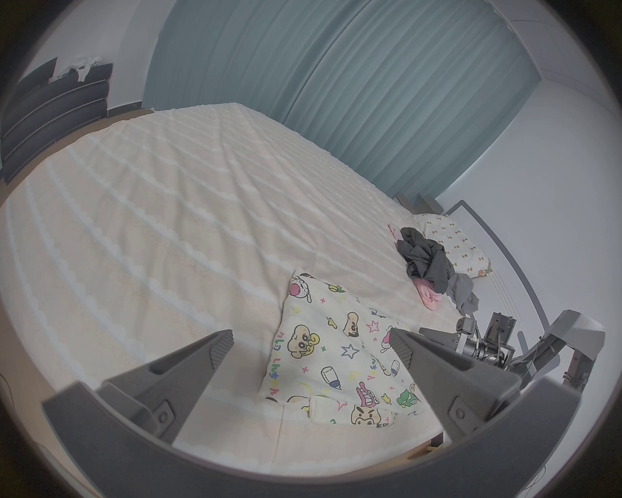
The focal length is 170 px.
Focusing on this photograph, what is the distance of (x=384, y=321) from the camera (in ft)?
0.977

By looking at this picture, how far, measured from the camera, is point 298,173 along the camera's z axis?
1.935ft

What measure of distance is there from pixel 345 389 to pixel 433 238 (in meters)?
1.217

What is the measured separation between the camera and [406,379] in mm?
265

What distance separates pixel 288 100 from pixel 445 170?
1629mm

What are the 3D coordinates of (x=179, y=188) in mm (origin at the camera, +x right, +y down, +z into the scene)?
(-263, -121, 275)

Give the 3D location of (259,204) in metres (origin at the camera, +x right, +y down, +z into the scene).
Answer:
(-0.117, -0.103, 0.373)

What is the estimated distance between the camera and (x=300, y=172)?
0.608 m

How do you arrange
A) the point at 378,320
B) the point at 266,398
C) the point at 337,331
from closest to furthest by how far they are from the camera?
the point at 266,398 → the point at 337,331 → the point at 378,320

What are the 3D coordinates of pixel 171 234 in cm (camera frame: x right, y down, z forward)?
(-22.1, -2.2, 22.1)

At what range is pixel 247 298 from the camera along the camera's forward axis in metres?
0.237

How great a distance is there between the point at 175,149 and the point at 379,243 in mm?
719

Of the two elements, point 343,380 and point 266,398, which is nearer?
point 266,398

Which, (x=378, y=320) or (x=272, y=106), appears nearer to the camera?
(x=378, y=320)

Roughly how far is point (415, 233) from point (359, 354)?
0.705 m

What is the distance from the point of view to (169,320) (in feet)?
0.521

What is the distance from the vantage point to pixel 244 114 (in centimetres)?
76.4

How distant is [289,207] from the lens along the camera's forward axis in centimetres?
43.2

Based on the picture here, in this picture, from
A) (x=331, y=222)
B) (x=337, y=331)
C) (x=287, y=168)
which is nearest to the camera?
(x=337, y=331)

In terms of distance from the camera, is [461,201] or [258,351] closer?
[258,351]

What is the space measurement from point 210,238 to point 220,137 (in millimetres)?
435

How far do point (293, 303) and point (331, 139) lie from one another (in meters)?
1.460

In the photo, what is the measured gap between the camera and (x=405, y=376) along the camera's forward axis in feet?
0.874
